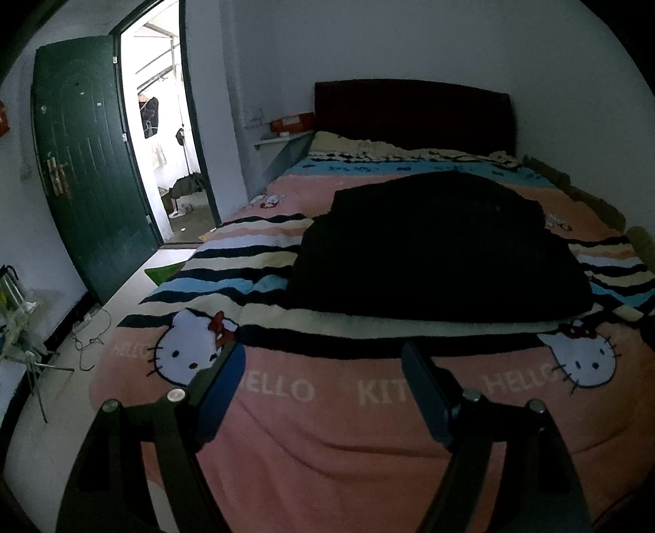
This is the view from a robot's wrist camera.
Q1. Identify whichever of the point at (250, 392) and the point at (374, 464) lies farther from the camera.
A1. point at (250, 392)

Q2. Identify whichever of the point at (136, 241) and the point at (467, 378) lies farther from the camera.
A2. point at (136, 241)

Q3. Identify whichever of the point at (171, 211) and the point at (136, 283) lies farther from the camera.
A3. point at (171, 211)

